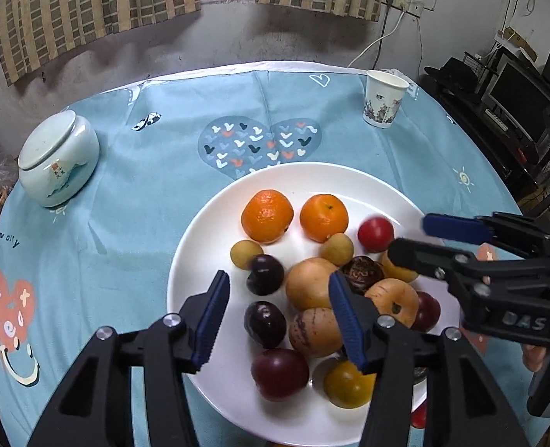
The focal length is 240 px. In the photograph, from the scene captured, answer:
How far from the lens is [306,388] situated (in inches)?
5.99

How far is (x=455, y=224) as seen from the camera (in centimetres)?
13.8

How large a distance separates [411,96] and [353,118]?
22.2 cm

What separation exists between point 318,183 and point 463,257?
169 millimetres

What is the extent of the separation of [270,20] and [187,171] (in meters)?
0.80

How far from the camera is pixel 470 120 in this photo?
703 millimetres

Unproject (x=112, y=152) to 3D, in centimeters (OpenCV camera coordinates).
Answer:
(-22.9, -9.6, 26.6)

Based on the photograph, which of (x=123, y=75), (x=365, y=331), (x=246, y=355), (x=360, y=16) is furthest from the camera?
(x=123, y=75)

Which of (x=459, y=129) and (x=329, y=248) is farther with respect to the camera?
(x=459, y=129)

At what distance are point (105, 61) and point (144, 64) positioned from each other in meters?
0.18

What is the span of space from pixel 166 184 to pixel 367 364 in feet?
0.85

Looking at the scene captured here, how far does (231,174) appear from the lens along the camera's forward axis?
265mm

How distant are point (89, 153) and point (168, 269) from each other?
19.7 cm

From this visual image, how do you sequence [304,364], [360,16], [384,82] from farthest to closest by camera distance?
[360,16]
[384,82]
[304,364]

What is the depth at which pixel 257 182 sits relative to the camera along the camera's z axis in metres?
0.22

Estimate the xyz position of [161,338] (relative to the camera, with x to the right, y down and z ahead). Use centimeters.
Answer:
(-3.8, 3.9, 6.6)

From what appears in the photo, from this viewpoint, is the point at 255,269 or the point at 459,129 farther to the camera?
the point at 459,129

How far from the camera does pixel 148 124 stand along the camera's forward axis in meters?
0.30

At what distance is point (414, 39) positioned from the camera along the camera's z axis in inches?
28.65

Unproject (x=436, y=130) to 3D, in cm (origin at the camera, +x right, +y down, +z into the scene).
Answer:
(30.5, -17.3, 34.9)

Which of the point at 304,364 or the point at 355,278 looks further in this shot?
the point at 355,278

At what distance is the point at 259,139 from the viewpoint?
0.978 ft

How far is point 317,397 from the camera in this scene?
0.486 ft
